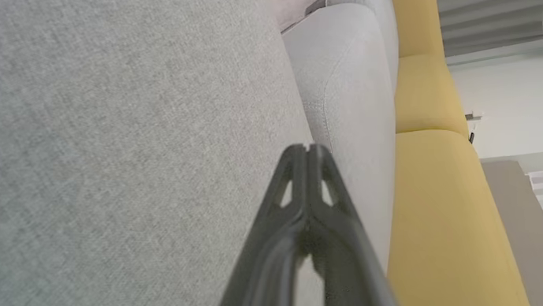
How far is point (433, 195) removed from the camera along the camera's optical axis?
123.5cm

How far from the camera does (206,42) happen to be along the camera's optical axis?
0.219 meters

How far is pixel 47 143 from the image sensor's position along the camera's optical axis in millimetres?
129

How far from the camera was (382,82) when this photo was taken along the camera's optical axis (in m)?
1.216

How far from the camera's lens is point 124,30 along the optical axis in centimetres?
16.4

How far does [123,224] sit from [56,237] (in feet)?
0.088

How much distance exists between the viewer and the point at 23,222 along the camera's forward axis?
4.77 inches

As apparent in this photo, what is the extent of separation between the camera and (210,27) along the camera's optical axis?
22.7 centimetres

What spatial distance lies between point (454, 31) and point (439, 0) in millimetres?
313

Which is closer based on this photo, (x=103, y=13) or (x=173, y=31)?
(x=103, y=13)

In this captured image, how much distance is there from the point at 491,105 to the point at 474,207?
58.32 inches

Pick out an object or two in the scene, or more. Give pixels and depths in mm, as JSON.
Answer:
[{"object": "yellow sofa", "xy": [453, 266], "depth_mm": 966}]

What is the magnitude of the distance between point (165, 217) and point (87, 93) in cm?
6.1

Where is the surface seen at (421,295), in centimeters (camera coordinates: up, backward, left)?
(-34.1, -91.7, -35.9)

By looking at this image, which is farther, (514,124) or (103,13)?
(514,124)

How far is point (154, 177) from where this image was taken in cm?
17.1

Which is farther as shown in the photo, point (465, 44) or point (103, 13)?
point (465, 44)

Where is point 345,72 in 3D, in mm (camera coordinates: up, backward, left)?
(164, -771, -152)
